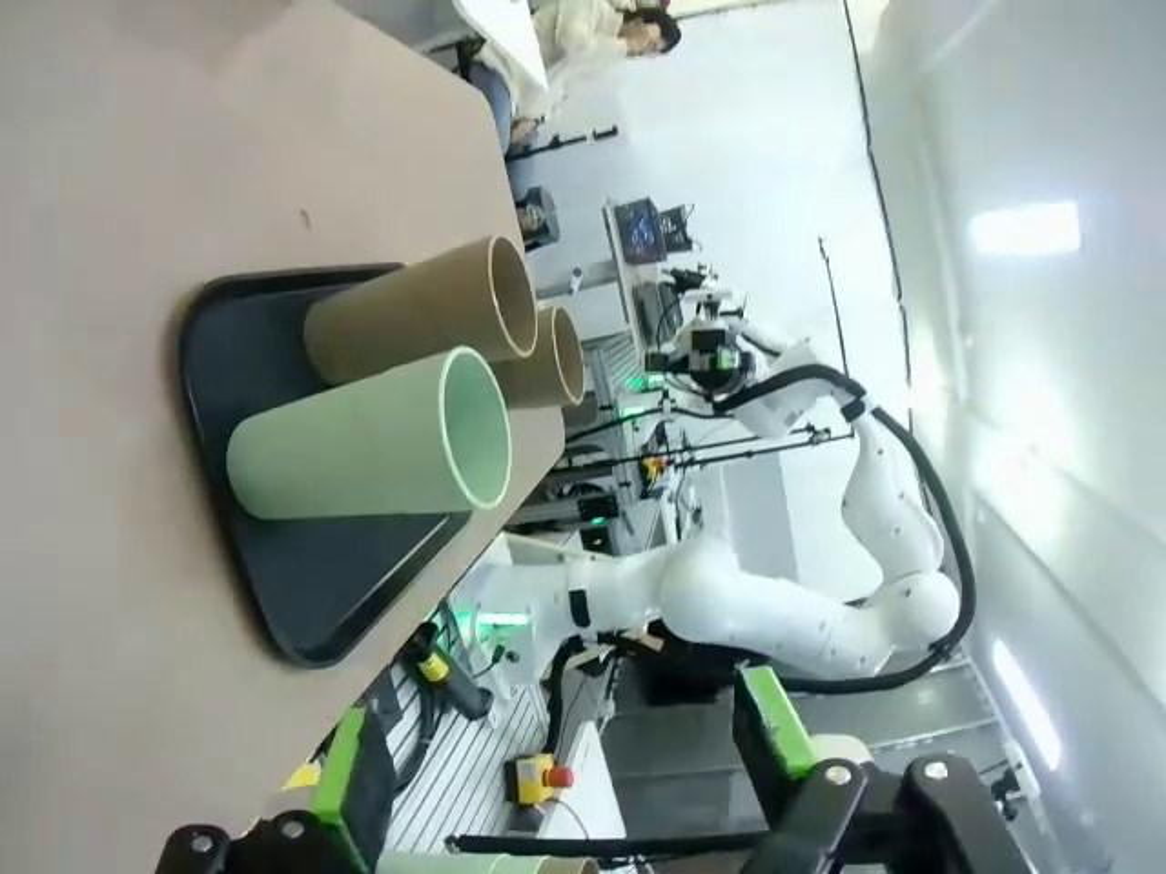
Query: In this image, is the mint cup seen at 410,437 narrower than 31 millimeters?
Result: no
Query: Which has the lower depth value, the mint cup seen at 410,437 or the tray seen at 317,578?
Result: It's the mint cup.
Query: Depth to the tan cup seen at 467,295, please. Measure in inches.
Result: The camera is 16.0 inches from the tan cup seen at 467,295.
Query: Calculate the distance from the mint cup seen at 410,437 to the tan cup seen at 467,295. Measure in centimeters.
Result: 12.9 centimeters or so.
